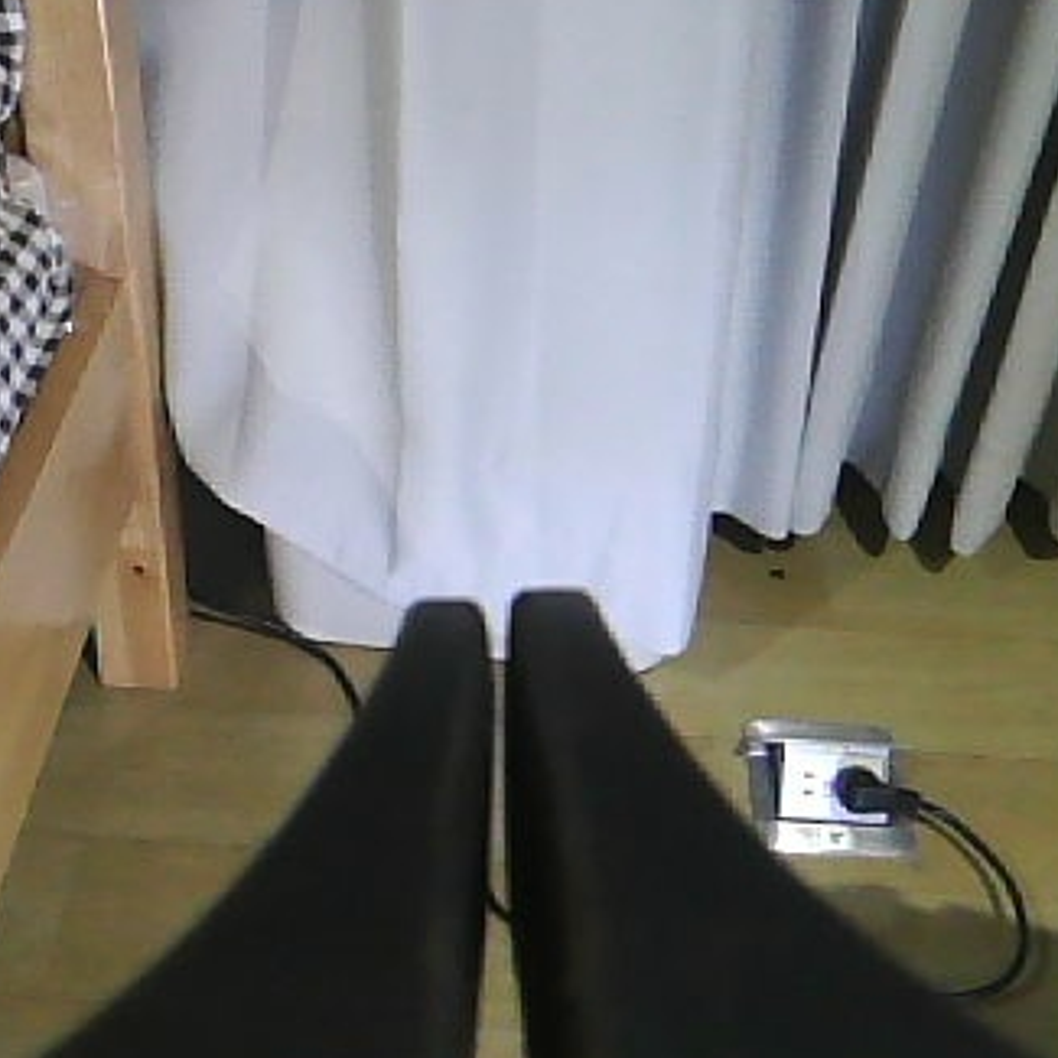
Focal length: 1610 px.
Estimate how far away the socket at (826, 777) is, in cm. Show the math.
Actual size ≈ 9.9 cm
Edge pixels: (826, 724), (826, 854)
Size in pixels = 854 - 724 = 130 px
Depth = focal length × actual size / size in pixels = 1610 × 9.9 / 130 = 122.6 cm
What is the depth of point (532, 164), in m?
1.105
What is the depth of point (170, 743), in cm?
128.0
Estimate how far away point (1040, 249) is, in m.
1.265
